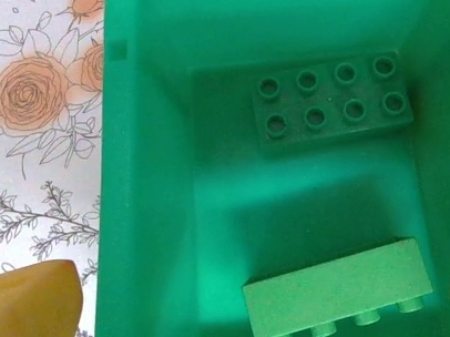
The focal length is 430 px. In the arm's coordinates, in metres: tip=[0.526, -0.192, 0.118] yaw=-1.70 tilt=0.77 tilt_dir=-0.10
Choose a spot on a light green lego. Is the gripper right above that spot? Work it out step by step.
Light green lego: at (334, 306)
Spot straight below the gripper: (270, 272)
Offset right in the picture ≈ 0.022 m
Offset up in the picture ≈ -0.011 m
Picture right, in the arm's axes = (cos(yaw), sin(yaw)) = (cos(-1.70), sin(-1.70)) = (-0.129, -0.992)
Picture up, in the arm's axes = (-sin(yaw), cos(yaw)) = (0.992, -0.129)
Move = offset right · picture right + offset up · picture up = 0.022 · (-0.129, -0.992) + (-0.011) · (0.992, -0.129) = (-0.014, -0.020) m
New position = tip + move = (0.526, -0.192) + (-0.014, -0.020) = (0.512, -0.212) m
Length of the move = √((-0.014)² + (-0.020)²) = 0.024 m
Lined up (within 0.02 m)? 0.024 ≥ 0.02, so no
